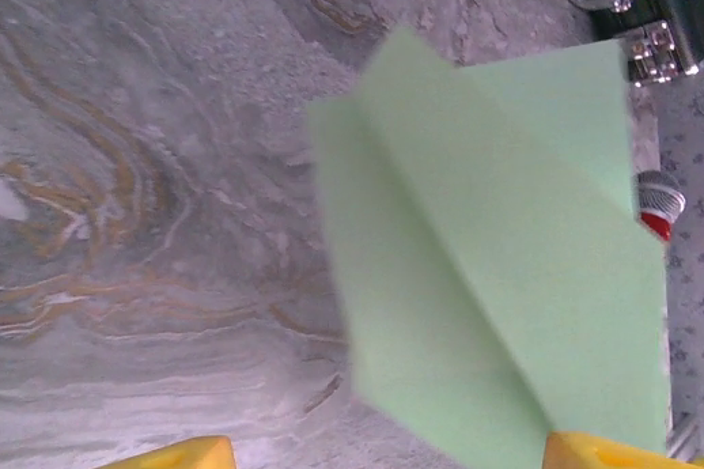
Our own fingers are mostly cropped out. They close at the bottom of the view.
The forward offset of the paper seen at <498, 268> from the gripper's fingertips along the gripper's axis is 72 millimeters.
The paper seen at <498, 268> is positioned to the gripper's right.
